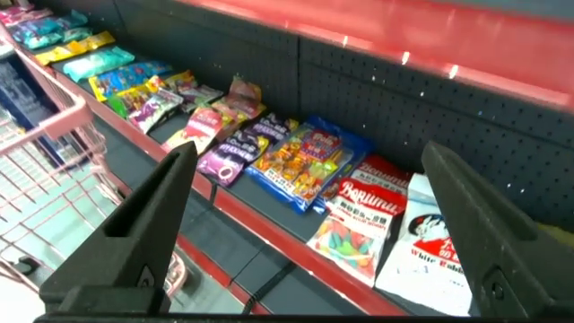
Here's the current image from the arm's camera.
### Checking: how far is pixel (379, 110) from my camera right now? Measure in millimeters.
I'd estimate 636mm.

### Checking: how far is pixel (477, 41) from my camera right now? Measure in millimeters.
I'd estimate 176mm.

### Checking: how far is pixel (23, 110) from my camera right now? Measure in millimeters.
I'd estimate 455mm.

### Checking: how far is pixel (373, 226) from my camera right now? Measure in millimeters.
I'd estimate 511mm.

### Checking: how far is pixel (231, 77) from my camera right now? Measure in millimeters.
I'd estimate 895mm.

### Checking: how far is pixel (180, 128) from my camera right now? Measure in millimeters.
I'd estimate 792mm.

